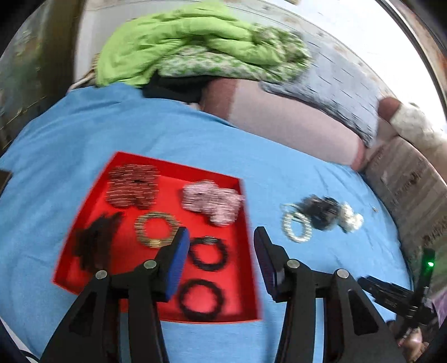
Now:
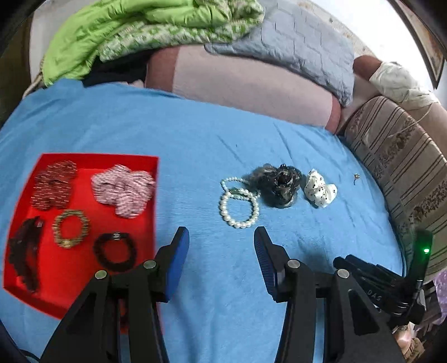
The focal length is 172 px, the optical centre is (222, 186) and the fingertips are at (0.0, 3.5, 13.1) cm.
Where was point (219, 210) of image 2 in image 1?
[282, 227]
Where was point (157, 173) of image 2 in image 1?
[242, 192]
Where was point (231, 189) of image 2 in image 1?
[289, 212]
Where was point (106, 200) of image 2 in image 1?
[200, 208]
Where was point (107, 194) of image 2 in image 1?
[204, 203]
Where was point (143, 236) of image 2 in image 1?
[232, 243]
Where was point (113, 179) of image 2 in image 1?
[206, 191]
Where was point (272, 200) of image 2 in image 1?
[317, 224]
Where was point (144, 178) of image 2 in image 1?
[234, 194]
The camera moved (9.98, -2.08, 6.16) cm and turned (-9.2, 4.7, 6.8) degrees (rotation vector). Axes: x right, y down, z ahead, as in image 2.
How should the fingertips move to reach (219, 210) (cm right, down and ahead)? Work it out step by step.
In image 1: (282, 227)
Lens distortion: too large to triangulate
Depth ≈ 26.0 cm
Right of the camera ≈ -0.3 cm
Down from the camera ≈ 3.6 cm
Offset = (right, down, depth) − fingertips = (-0.3, 3.6, 26.0) − (0.0, 3.5, 13.1) = (-0.3, 0.1, 12.9) cm
Between the fingers? no
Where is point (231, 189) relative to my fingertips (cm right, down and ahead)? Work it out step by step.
In image 1: (289, 212)
Lens distortion: too large to triangulate
Depth ≈ 28.1 cm
Right of the camera ≈ 1.6 cm
Down from the camera ≈ 0.4 cm
Offset = (right, down, depth) − fingertips = (1.6, 0.4, 28.1) − (0.0, 3.5, 13.1) = (1.6, -3.1, 15.0) cm
Between the fingers? no
